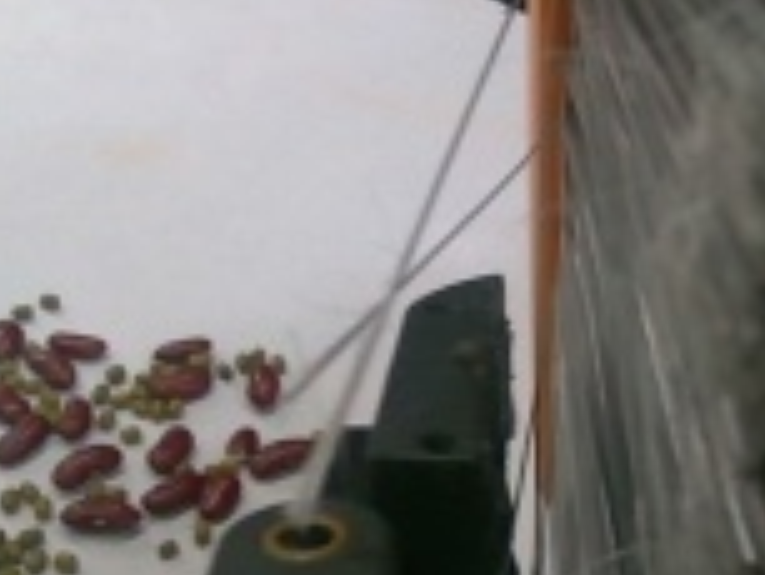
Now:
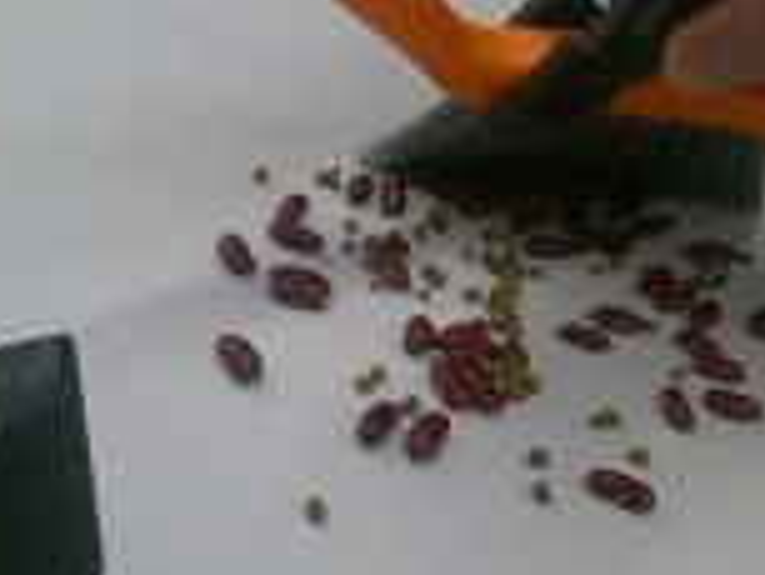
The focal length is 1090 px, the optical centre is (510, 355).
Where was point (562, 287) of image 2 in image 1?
out of view
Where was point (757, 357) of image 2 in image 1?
out of view
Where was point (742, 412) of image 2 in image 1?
out of view
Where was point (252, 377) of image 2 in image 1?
out of view
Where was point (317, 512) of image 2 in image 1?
out of view
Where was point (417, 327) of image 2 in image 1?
out of view
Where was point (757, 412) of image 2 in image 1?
out of view
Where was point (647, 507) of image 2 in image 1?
out of view
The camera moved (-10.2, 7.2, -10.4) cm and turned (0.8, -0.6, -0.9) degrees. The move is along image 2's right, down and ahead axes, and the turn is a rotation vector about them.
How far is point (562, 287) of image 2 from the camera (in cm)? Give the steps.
In image 1: out of view, so can't triangulate
Depth by eye ≈ 33.3 cm
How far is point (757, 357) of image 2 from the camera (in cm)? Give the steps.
In image 1: out of view, so can't triangulate
Depth by eye ≈ 32.6 cm
